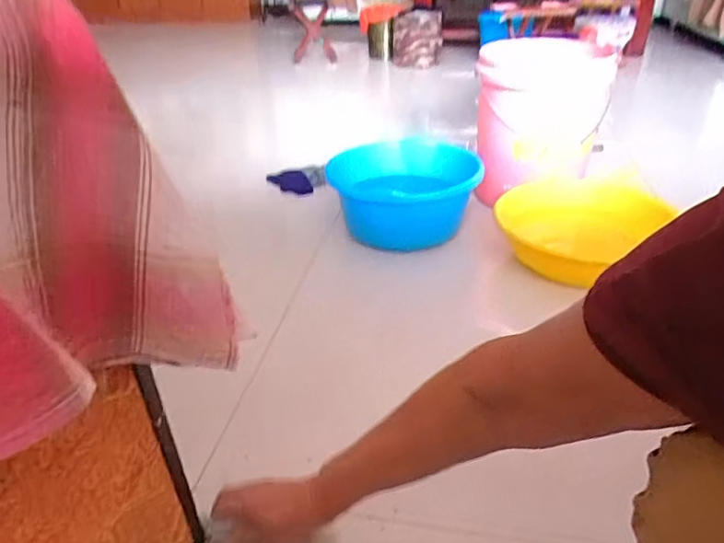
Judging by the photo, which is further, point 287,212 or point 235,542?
point 287,212

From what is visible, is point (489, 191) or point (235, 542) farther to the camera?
point (489, 191)

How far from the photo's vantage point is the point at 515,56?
1254 mm

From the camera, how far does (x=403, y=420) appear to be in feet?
1.549

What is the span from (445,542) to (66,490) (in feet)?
1.518

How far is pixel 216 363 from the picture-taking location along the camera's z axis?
0.376 meters

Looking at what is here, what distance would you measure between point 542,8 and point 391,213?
1.671m

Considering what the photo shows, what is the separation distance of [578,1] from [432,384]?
2.468 m

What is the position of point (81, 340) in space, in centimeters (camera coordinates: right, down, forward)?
(-16.9, 4.2, 32.7)

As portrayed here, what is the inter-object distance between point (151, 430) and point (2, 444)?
25.1 centimetres

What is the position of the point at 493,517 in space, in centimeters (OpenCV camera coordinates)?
(15.3, 28.6, 62.9)

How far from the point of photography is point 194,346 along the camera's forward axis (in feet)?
1.201

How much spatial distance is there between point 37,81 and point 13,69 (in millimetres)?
13

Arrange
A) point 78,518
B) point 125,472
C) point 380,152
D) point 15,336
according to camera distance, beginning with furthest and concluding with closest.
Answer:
1. point 380,152
2. point 125,472
3. point 78,518
4. point 15,336

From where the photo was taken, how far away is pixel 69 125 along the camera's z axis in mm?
288

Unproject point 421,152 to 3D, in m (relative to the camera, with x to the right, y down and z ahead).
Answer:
(0.155, -0.310, 1.407)

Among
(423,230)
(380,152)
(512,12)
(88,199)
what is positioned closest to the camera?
(88,199)

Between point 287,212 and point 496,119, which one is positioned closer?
point 496,119

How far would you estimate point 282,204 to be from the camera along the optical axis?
1504 mm

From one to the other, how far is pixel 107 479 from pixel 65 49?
0.923 feet

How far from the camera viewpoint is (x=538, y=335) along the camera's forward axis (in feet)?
1.320

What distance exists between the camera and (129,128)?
0.312m

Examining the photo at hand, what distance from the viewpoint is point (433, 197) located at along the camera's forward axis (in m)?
1.112
